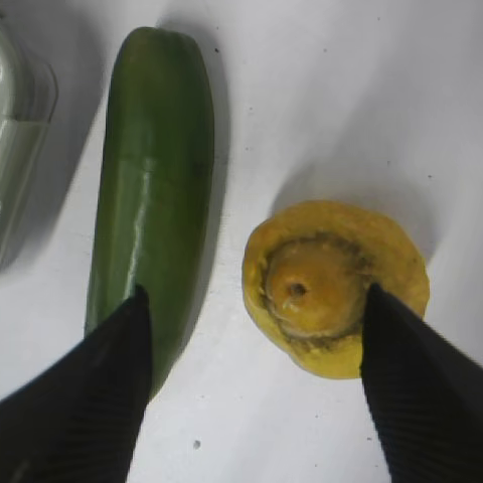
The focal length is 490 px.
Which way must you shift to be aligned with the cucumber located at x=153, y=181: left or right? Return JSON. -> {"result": "left"}
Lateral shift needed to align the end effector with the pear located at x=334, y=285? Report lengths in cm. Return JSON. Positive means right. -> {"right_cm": 2.3}
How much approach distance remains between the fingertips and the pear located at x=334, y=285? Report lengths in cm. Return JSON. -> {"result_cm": 2.2}
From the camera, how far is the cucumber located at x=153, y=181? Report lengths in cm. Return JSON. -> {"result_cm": 19.3}
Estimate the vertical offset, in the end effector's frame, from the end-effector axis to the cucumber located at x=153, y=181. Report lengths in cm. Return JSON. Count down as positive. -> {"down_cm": -0.8}
